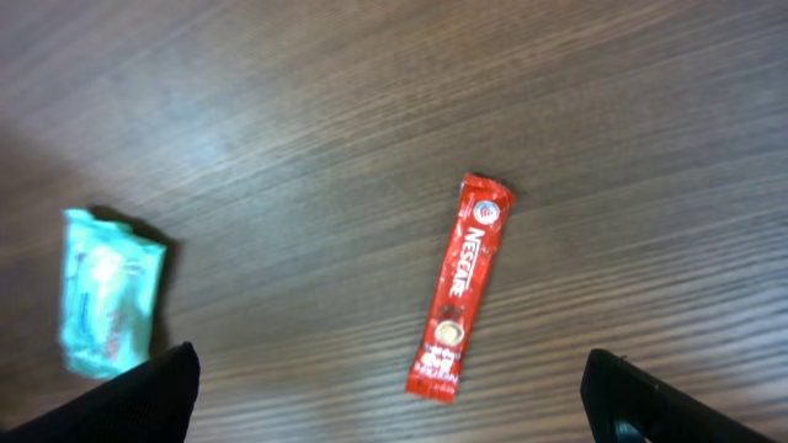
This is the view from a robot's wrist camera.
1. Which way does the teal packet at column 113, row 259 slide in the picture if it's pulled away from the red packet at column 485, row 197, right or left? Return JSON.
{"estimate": "left"}
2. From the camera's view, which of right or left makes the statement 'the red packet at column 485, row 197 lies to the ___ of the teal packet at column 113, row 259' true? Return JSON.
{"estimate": "right"}
